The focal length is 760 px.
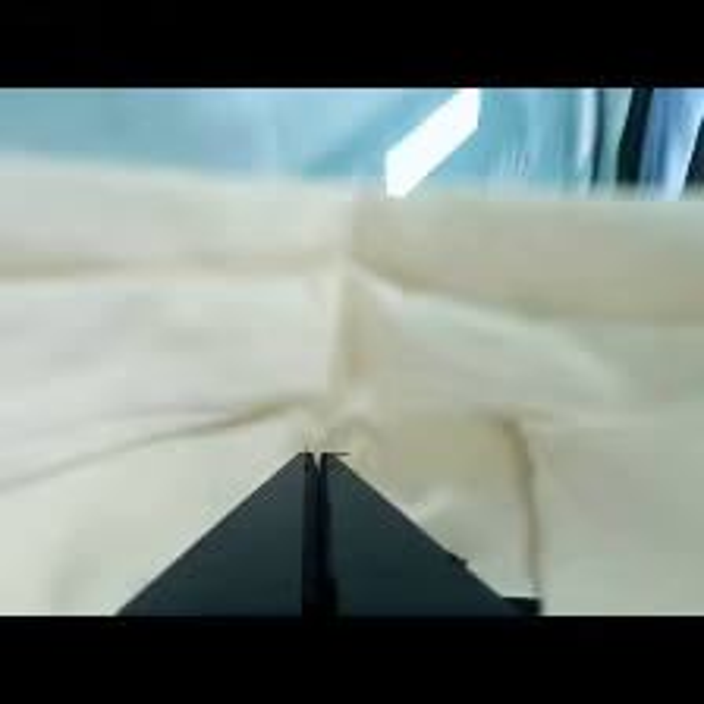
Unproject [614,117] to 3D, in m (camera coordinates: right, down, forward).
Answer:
(0.263, -0.227, 0.694)

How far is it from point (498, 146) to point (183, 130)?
1.001ft

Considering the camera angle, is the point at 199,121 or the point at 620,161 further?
the point at 620,161

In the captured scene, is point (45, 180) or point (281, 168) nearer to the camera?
point (45, 180)

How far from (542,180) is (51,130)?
1.529 ft

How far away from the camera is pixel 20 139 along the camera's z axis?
0.197 m

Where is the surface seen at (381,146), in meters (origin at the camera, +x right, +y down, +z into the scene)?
(0.026, -0.106, 0.367)

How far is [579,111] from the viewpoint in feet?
2.127

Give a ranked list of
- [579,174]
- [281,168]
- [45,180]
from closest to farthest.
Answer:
[45,180], [281,168], [579,174]

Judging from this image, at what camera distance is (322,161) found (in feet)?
1.064

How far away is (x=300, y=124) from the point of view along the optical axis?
306 mm

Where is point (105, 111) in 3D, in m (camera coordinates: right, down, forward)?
(-0.065, -0.074, 0.220)

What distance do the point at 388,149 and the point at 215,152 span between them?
0.432 ft

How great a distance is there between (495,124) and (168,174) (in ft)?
0.995

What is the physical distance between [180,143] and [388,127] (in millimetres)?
149

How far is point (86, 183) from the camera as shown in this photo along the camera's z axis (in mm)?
220

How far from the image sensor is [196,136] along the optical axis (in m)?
0.255

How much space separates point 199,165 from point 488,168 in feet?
0.931

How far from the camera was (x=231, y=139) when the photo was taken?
271 mm

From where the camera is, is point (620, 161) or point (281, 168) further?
point (620, 161)

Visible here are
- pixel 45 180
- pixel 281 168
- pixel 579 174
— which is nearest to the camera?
pixel 45 180

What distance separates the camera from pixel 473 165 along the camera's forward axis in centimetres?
46.9

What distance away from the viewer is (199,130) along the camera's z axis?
0.839 feet
